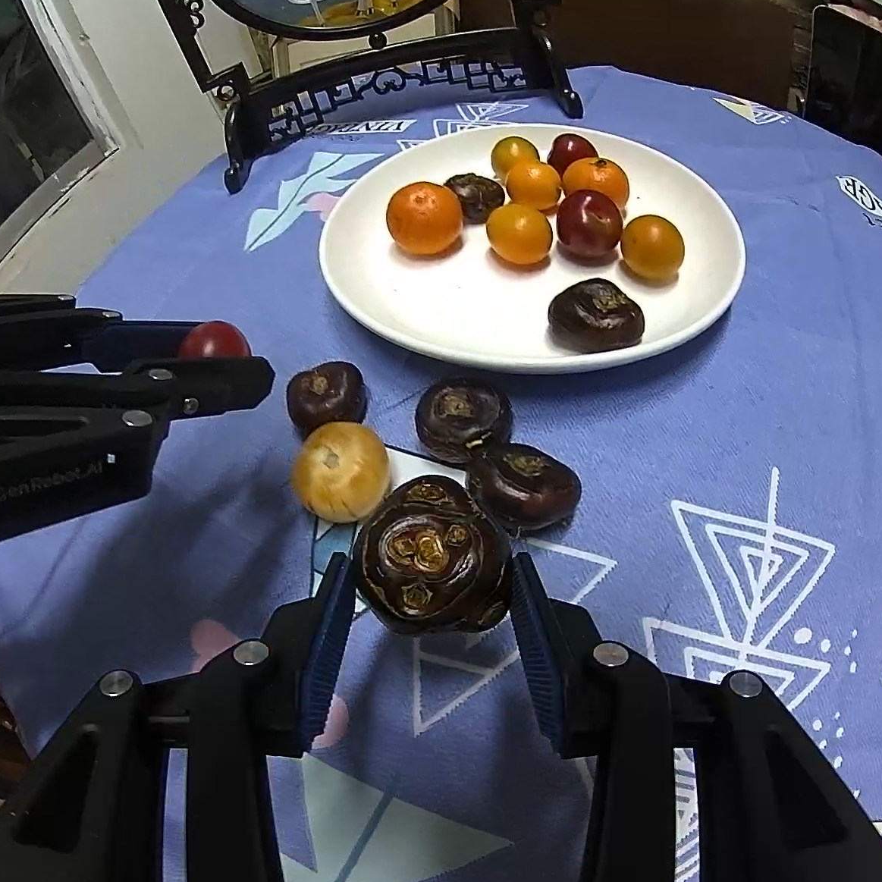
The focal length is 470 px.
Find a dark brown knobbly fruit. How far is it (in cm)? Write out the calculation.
Location: (431, 559)
Edges: (352, 557), (510, 551)
Span in pixels = sqrt((510 - 352)**2 + (557 - 551)**2) = 158 px
True span ~ 4.0 cm
Depth = focal length * true span / span in pixels = 470 * 4.0 / 158 = 11.9 cm
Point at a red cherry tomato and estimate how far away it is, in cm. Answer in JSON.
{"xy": [212, 340], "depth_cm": 14.4}
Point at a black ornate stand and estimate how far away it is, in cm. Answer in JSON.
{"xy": [271, 114], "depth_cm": 41.6}
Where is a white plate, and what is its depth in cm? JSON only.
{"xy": [466, 309], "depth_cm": 24.5}
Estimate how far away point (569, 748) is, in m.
0.06
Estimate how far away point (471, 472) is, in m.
0.18
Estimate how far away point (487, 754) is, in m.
0.14
